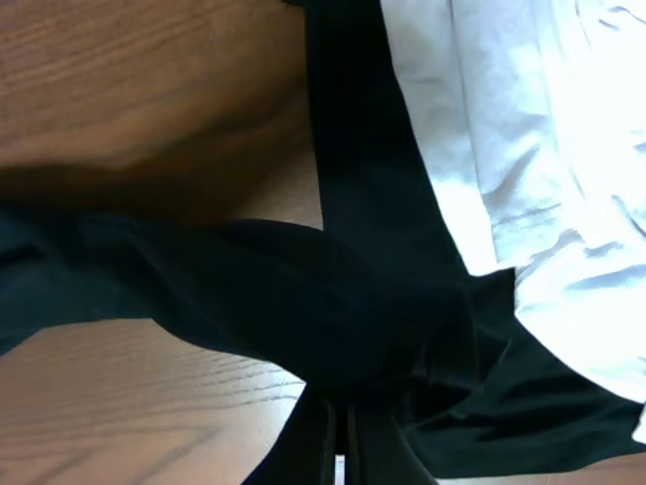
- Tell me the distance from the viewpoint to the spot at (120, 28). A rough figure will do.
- 27 cm.
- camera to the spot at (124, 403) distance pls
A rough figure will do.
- 33 cm.
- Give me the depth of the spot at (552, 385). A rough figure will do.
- 27 cm.
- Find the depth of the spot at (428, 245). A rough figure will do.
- 26 cm.
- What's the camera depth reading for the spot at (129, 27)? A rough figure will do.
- 27 cm.
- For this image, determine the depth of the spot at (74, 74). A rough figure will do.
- 28 cm.
